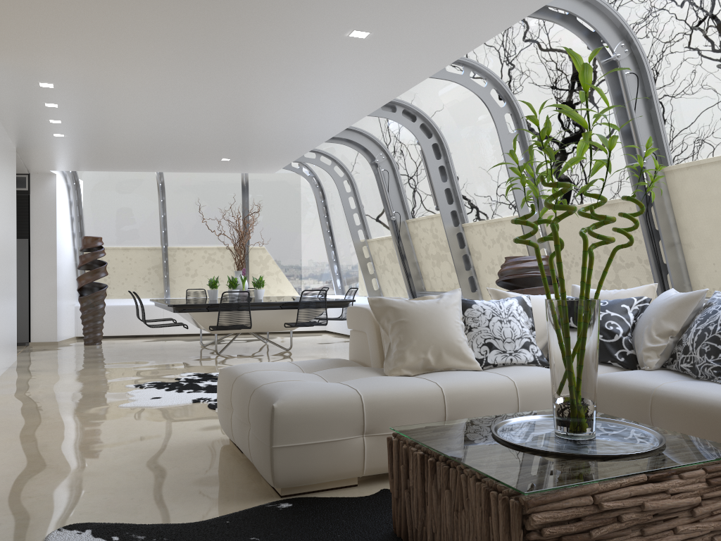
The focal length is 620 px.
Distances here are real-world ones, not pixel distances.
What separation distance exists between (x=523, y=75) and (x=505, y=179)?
129 cm

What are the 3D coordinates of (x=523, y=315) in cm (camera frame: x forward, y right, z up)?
(396, 103, -29)

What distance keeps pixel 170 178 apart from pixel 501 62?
7410 mm

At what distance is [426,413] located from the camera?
10.4ft

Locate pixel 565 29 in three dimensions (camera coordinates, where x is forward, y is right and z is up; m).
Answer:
(5.37, 1.77, 2.07)

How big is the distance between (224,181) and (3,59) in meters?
6.68

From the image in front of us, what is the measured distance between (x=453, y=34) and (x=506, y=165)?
6.72 ft

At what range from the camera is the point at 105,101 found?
21.1 ft

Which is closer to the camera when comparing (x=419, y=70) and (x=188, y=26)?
(x=188, y=26)

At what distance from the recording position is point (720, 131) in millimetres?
4688

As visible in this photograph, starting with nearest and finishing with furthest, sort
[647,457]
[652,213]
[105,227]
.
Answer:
1. [647,457]
2. [652,213]
3. [105,227]

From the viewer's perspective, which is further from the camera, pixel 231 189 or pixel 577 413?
pixel 231 189

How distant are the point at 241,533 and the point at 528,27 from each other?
15.7 ft

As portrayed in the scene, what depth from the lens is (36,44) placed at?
16.0ft

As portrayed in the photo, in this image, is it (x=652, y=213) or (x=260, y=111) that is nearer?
(x=652, y=213)

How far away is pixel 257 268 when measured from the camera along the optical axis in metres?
12.4

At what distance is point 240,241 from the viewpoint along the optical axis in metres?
9.73

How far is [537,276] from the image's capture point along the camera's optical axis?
560 cm

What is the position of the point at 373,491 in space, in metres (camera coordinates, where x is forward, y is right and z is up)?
(3.02, 0.06, -1.07)

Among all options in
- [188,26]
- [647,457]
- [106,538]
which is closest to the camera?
[647,457]

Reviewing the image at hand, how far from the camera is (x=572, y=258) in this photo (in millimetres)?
6433

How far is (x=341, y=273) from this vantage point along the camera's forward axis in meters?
12.7

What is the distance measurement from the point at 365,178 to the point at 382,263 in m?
1.45
